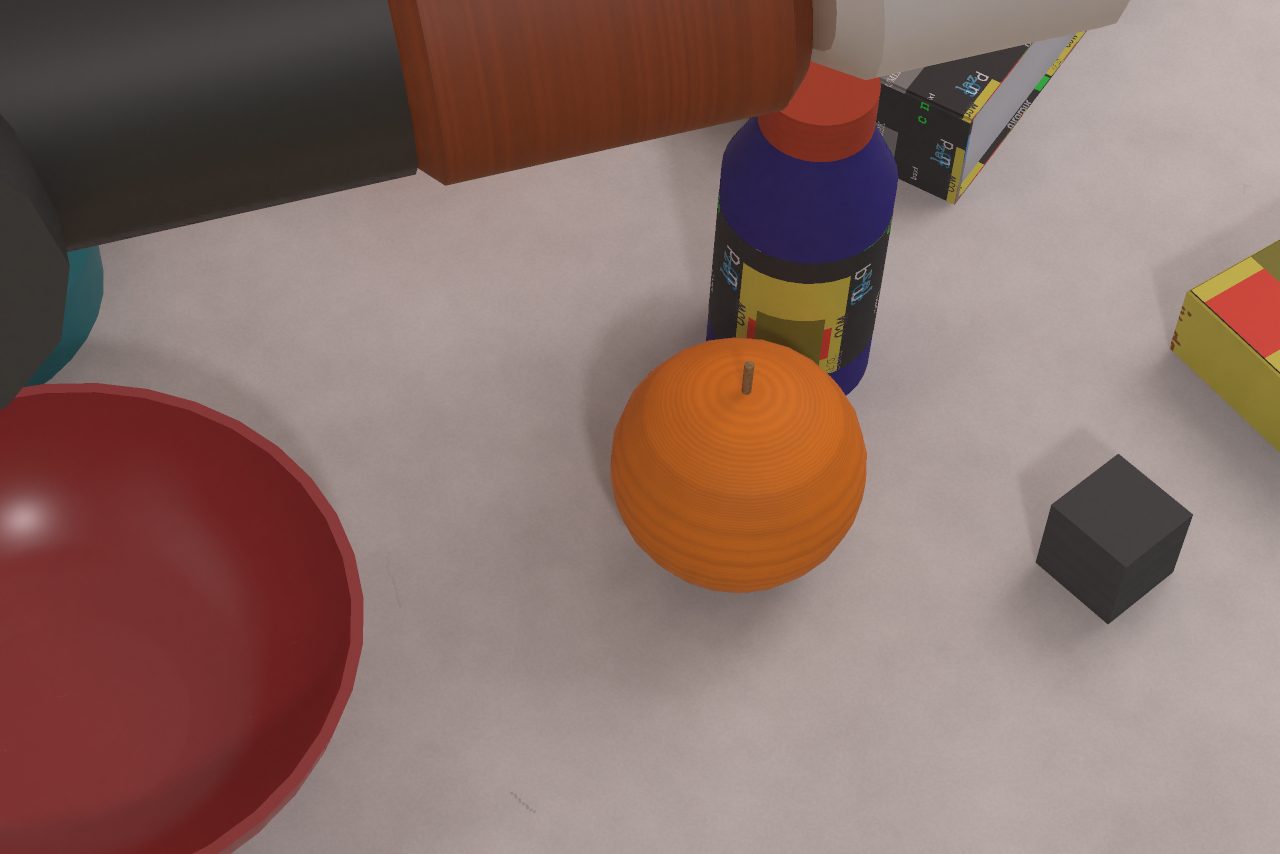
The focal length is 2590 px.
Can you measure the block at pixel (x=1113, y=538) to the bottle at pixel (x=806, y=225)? Approx. 4.4 inches.
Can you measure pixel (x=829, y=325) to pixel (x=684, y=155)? Approx. 4.3 inches.
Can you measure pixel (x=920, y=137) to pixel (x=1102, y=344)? Approx. 3.2 inches.
